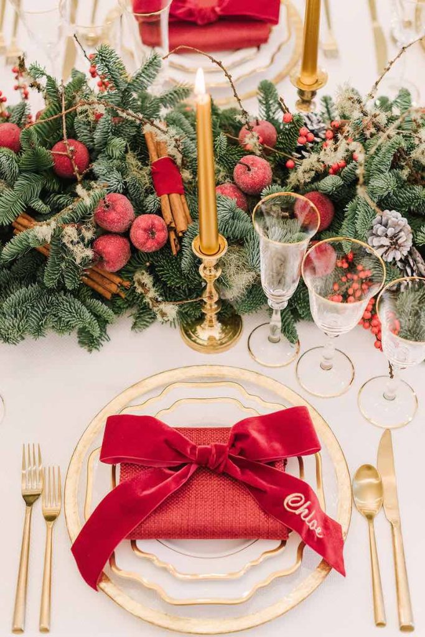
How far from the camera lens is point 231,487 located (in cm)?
78

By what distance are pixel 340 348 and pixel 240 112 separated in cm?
45

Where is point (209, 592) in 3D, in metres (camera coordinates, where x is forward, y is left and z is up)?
(0.73, 0.00, -0.33)

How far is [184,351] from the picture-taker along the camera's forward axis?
972 millimetres

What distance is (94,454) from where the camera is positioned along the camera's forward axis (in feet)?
2.74

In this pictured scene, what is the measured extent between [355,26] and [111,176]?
0.70 meters

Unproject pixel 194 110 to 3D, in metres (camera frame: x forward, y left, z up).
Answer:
(1.12, 0.03, 0.38)

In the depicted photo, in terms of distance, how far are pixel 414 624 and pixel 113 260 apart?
63 centimetres

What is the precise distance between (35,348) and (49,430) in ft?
0.48

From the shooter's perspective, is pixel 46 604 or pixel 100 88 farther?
pixel 100 88

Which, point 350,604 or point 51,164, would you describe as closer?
point 350,604

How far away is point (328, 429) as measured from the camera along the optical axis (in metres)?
0.85

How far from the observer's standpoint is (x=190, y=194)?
39.0 inches

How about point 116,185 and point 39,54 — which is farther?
point 39,54

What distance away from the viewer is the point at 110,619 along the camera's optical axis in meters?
0.76

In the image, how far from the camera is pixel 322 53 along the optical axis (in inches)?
49.4

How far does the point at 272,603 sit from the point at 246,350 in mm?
373

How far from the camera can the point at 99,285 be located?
38.3 inches

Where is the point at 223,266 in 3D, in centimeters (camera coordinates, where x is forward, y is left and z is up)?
(95, -2, 8)

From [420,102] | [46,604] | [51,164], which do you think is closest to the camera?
[46,604]

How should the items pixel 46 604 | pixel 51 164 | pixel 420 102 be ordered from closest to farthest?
1. pixel 46 604
2. pixel 51 164
3. pixel 420 102

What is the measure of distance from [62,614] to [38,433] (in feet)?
0.82

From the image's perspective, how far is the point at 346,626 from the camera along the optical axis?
75cm
